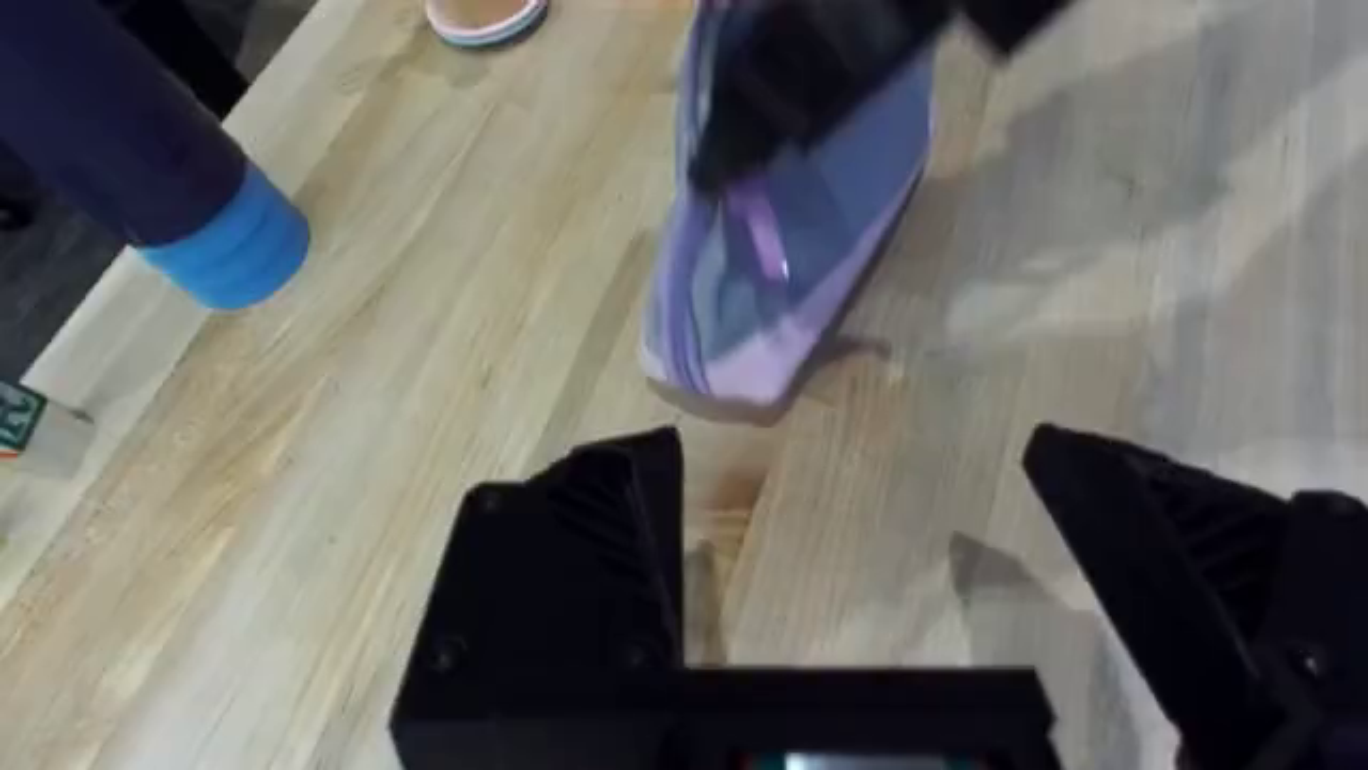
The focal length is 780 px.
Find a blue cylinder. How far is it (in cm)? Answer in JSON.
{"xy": [225, 236], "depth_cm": 39.0}
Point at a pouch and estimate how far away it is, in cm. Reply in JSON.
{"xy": [781, 255], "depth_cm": 28.9}
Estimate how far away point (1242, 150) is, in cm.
37.6
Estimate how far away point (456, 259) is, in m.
0.419
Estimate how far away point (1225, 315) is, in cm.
34.0
